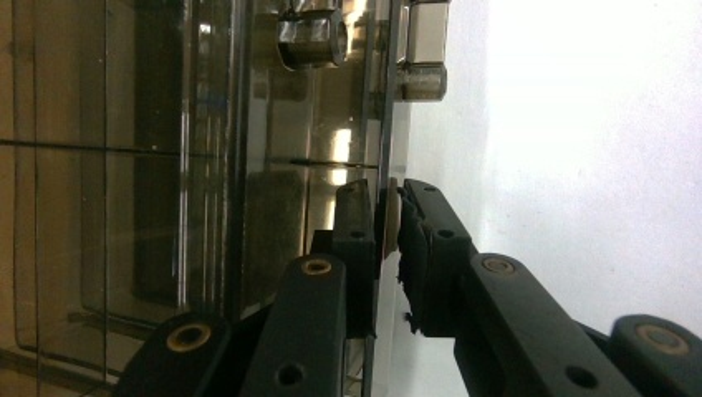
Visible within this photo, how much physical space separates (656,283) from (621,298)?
0.47 inches

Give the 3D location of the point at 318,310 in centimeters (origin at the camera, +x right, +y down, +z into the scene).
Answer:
(-0.5, 1.9, 6.0)

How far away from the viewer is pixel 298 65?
0.069 metres

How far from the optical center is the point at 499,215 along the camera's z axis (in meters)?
0.140

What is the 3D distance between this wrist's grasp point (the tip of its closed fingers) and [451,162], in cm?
4.8

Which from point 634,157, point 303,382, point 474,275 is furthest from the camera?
point 634,157

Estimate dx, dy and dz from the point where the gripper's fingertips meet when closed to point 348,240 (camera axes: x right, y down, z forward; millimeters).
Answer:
(-10, 1, -37)

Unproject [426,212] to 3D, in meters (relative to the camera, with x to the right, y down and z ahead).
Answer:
(0.018, 0.003, 0.084)

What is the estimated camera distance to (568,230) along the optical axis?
133 millimetres

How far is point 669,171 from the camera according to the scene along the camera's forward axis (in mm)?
123

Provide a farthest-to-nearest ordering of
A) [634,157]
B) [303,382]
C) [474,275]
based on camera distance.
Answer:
[634,157] → [474,275] → [303,382]

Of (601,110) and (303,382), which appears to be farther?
(601,110)

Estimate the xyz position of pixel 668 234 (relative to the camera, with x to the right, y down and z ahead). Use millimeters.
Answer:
(111, 12, 124)

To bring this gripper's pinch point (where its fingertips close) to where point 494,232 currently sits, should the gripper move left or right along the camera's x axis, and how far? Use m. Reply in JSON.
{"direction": "right", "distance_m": 0.047}

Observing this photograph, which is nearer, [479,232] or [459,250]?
[459,250]

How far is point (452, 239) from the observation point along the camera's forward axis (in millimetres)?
72

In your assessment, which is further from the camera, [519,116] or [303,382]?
[519,116]

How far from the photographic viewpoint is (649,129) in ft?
0.406

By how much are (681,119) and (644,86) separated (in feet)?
0.052

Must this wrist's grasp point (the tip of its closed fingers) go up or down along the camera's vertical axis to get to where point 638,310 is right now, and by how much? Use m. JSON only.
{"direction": "down", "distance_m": 0.033}

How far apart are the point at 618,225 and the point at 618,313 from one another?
32 millimetres

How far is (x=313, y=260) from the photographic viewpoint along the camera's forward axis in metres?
0.074

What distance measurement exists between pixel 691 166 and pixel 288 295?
142mm

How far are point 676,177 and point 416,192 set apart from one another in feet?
0.322

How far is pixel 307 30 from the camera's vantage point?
0.214ft

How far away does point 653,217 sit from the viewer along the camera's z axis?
0.411 ft
